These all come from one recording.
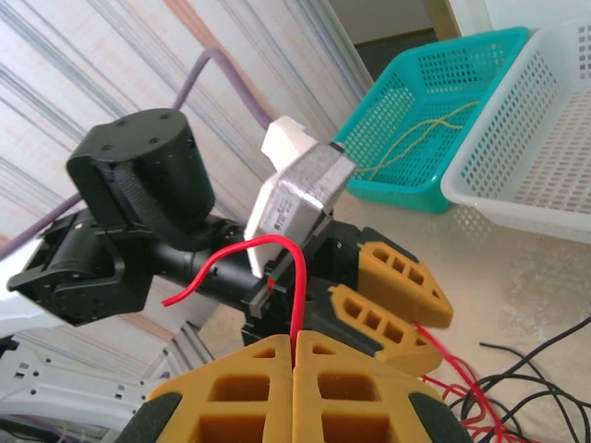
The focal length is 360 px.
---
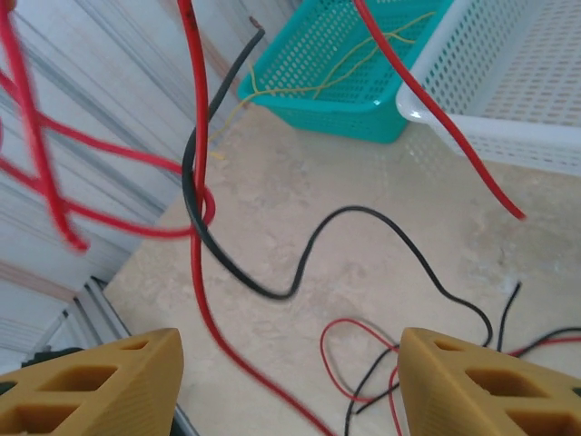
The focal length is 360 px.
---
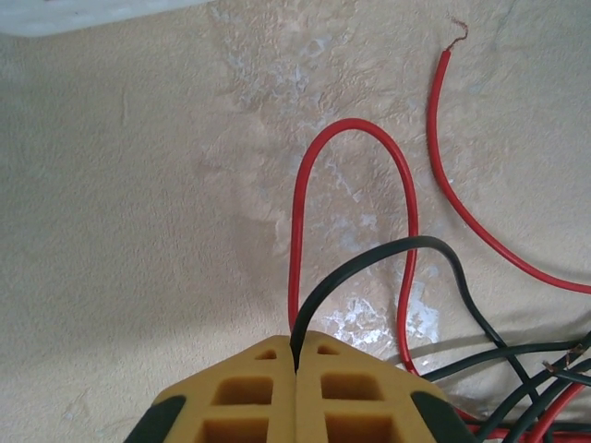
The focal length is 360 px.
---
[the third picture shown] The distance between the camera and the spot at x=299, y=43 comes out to 12.7 centimeters.
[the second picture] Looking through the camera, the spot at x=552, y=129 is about 26.7 centimeters away.
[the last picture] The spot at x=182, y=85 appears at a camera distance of 12.1 centimeters.
